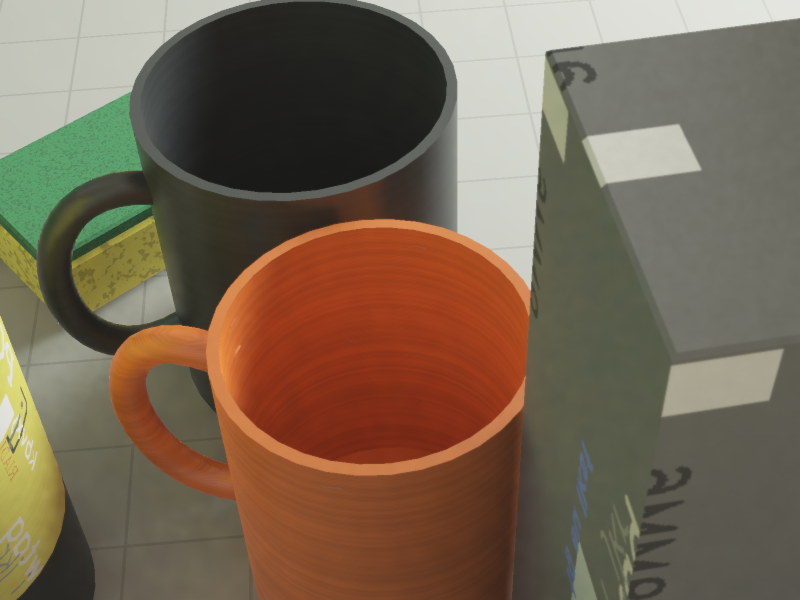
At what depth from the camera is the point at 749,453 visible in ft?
0.625

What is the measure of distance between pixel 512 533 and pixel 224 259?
0.350ft

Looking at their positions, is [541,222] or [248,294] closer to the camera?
[541,222]

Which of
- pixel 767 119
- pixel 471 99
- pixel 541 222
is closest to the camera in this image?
pixel 767 119

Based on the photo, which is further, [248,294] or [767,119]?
[248,294]

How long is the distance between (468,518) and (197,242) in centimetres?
11.0

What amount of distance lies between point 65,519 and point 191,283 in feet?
0.244

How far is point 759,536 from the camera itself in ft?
0.684

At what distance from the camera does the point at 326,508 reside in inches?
11.44

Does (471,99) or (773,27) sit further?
(471,99)

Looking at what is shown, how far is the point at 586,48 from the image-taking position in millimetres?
217

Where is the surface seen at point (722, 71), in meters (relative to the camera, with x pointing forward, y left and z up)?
(0.212, -0.053, 0.038)

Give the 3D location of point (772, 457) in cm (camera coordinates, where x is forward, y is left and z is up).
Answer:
(19.2, -5.6, -2.3)

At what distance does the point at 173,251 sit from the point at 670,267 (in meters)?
0.213

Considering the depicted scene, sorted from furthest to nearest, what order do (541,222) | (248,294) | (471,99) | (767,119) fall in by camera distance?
(471,99)
(248,294)
(541,222)
(767,119)

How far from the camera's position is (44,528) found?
0.330 m

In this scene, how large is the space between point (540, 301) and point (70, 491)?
20.3 cm

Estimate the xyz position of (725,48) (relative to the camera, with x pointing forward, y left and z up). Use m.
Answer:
(0.216, -0.055, 0.042)

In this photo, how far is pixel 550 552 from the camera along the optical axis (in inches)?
11.11

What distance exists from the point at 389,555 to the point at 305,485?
0.031m

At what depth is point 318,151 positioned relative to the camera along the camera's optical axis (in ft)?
1.421

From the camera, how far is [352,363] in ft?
1.210

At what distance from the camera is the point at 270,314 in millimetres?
335
